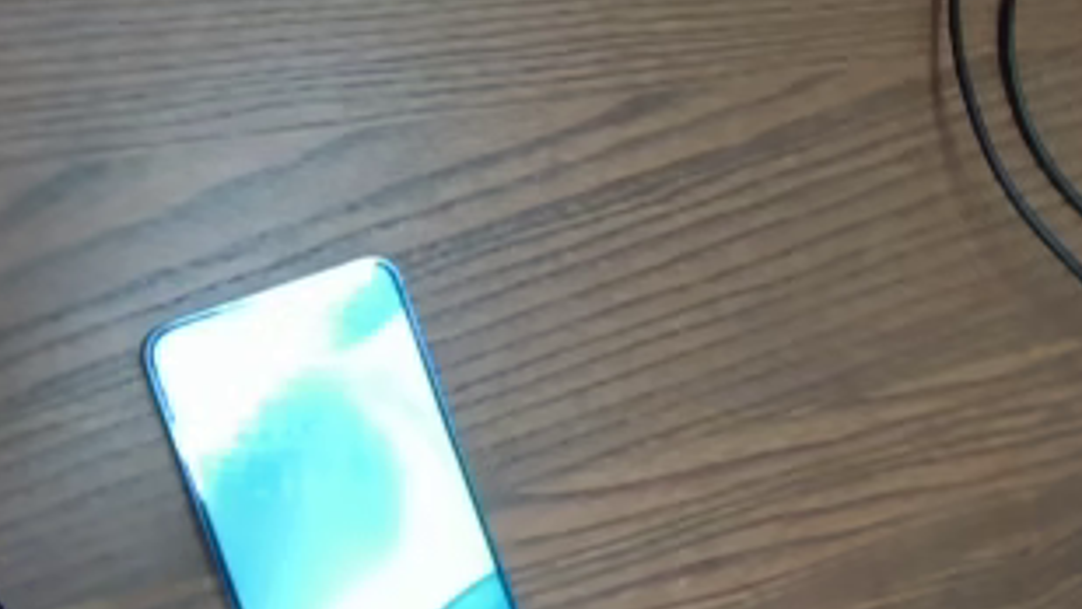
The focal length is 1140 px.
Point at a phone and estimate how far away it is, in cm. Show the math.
Location: (299, 393)
Opposite edges: (231, 601), (479, 515)
Apparent size = √((479 - 231)² + (601 - 515)²) = 262 px
Actual size ≈ 7.3 cm
Distance from the camera = focal length × actual size / apparent size = 1140 × 7.3 / 262 = 31.8 cm
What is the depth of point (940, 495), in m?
0.42
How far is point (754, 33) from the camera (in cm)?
41.7
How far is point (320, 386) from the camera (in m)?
0.33
